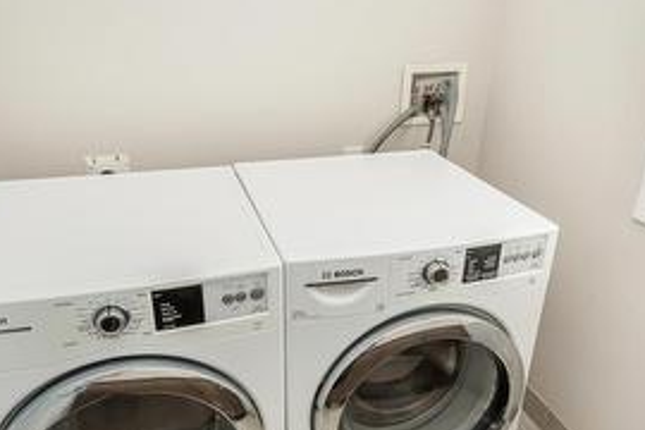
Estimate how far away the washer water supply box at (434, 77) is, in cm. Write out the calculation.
Opposite edges: (401, 92), (466, 92)
Physical span ≈ 19.8 cm
Span in pixels = 466 − 401 = 65 px
Focal length ≈ 580 px
Distance = focal length × physical span ÷ span in pixels = 580 × 19.8 ÷ 65 = 176.7 cm
